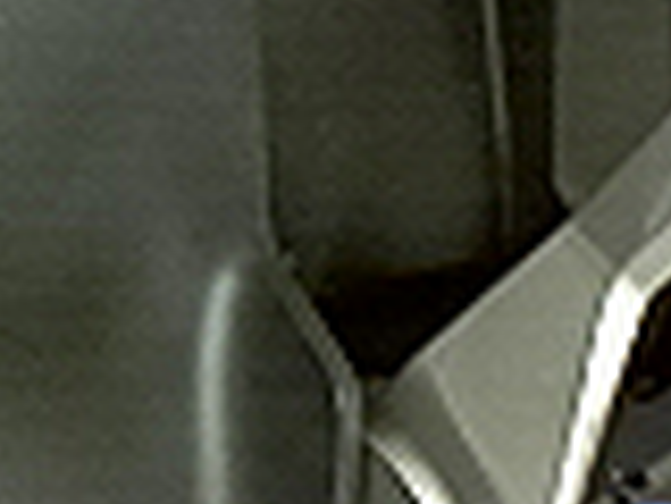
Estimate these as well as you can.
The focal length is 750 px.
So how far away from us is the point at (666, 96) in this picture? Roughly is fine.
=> 0.48 metres
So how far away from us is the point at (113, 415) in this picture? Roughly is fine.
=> 0.24 metres
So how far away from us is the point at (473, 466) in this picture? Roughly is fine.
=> 0.25 metres
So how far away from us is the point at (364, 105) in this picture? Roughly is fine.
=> 0.35 metres
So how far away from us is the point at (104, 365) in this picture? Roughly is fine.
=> 0.24 metres
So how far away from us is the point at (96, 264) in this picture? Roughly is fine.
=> 0.23 metres
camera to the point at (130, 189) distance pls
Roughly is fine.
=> 0.24 metres
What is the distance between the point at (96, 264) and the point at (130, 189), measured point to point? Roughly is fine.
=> 0.03 metres
